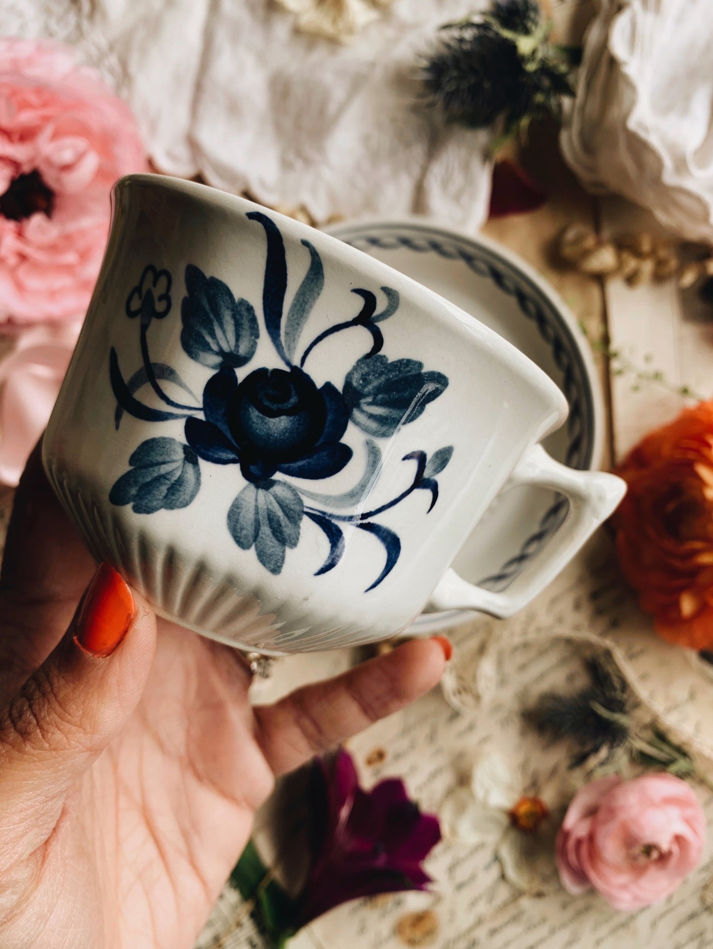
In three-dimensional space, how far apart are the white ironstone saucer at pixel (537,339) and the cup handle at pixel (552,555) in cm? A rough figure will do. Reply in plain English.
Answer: It's about 8 centimeters.
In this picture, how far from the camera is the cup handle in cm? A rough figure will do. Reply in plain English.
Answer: Its depth is about 22 centimeters.
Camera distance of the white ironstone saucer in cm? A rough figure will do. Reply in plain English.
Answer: It's about 29 centimeters away.
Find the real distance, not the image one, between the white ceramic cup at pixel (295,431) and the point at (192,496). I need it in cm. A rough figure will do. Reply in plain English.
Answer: 2 centimeters
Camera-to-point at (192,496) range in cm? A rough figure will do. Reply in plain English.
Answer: 19 centimeters.
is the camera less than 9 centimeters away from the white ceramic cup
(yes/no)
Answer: No
